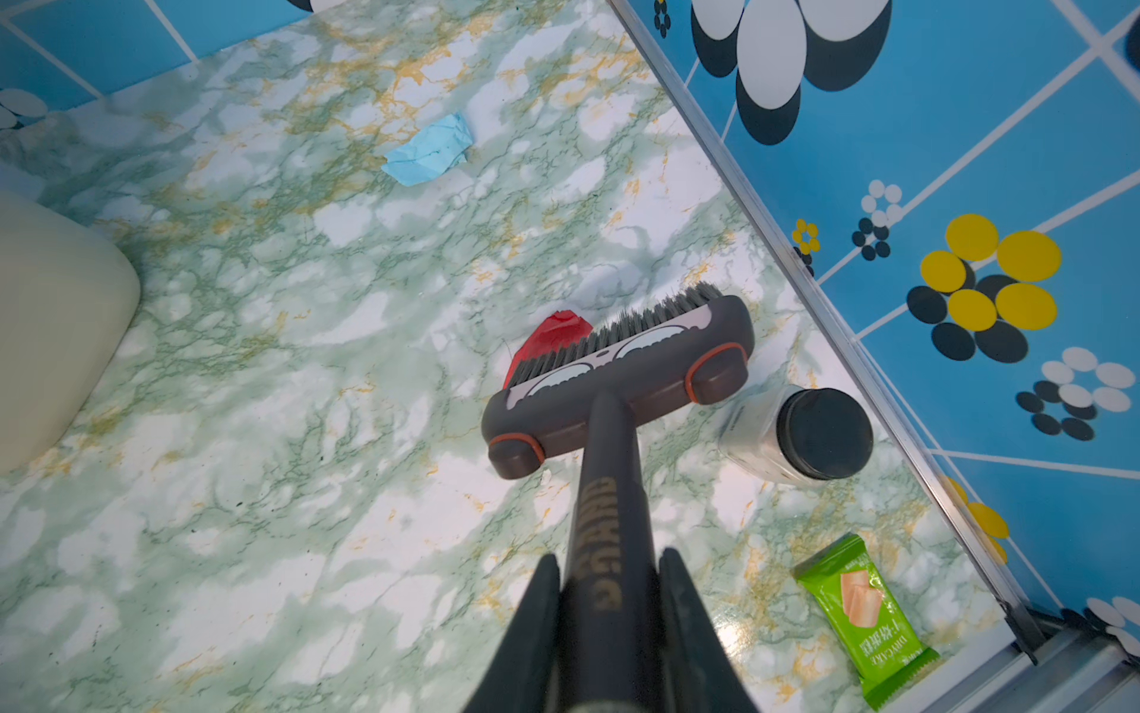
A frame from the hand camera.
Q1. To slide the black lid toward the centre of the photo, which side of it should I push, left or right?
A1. Right

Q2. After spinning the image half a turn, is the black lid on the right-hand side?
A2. No

